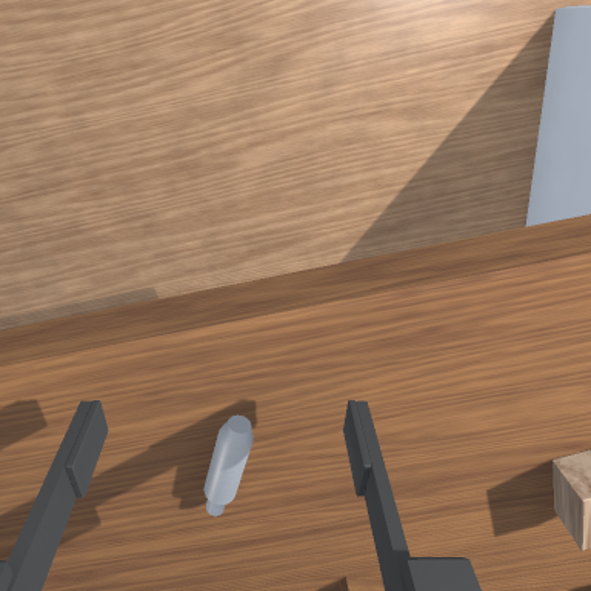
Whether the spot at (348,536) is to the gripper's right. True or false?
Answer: True
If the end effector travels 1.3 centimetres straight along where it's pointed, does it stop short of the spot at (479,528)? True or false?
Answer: True
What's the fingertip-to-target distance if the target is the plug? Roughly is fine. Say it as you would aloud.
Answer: Four centimetres
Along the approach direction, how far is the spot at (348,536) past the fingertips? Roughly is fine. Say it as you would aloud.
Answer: Two centimetres
